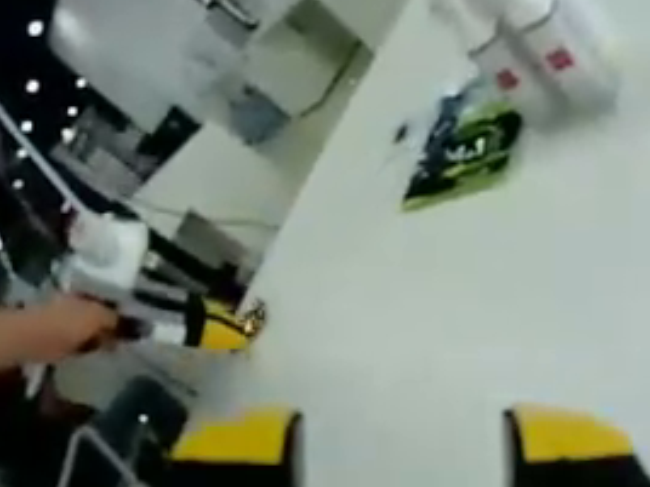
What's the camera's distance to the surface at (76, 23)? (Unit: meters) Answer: 3.967 meters
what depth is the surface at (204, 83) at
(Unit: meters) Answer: 4.399 meters
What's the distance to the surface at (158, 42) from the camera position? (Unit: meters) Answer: 4.265 meters
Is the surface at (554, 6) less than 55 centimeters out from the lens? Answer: yes
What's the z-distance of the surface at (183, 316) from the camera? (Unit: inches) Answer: 19.5 inches
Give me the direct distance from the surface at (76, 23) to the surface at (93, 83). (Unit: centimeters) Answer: 71.5 centimeters
